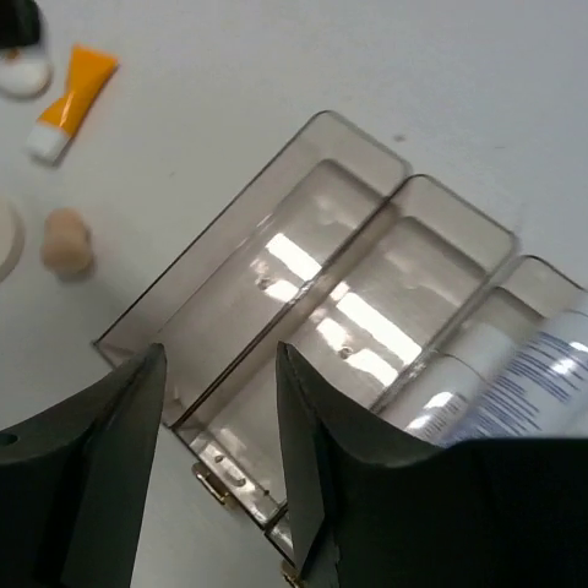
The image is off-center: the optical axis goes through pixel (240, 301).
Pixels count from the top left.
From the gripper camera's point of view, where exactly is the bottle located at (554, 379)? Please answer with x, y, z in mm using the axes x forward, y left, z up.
(233, -154, -38)
